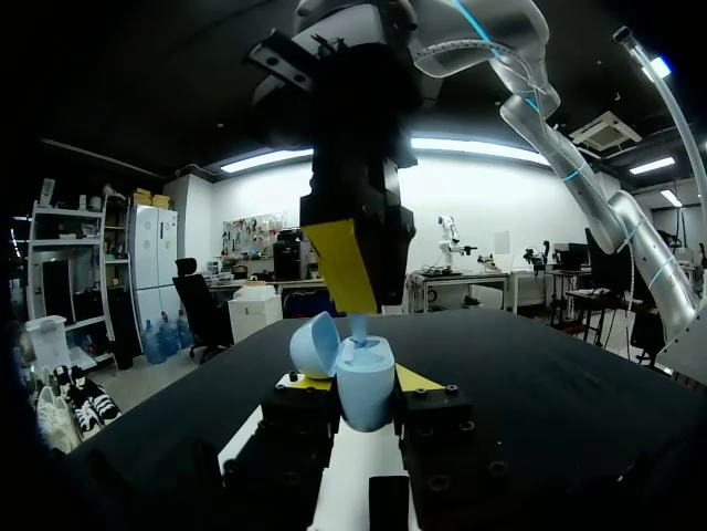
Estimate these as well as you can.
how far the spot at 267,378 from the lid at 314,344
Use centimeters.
That's roughly 26.0 centimeters.

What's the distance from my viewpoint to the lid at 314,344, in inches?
Estimated at 3.7 inches.

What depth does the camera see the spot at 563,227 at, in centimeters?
Around 282.5 centimeters.

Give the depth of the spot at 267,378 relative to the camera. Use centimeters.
Depth: 29.1 centimeters.

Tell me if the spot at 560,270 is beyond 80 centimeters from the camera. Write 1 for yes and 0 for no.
1

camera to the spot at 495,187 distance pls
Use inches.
114.2 inches or so.

